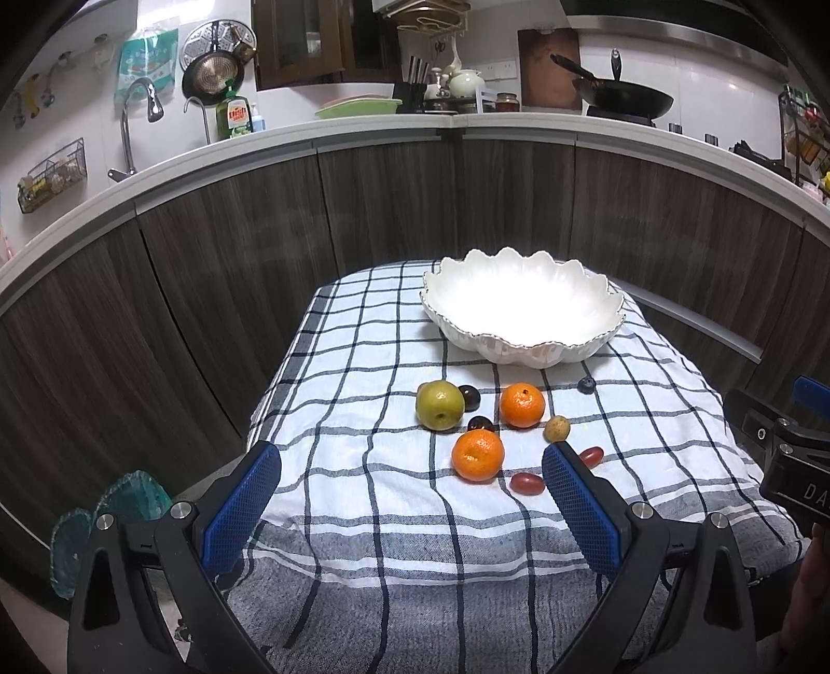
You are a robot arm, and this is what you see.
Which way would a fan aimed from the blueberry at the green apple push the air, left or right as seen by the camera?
left
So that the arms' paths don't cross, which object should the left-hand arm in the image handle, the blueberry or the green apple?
the green apple
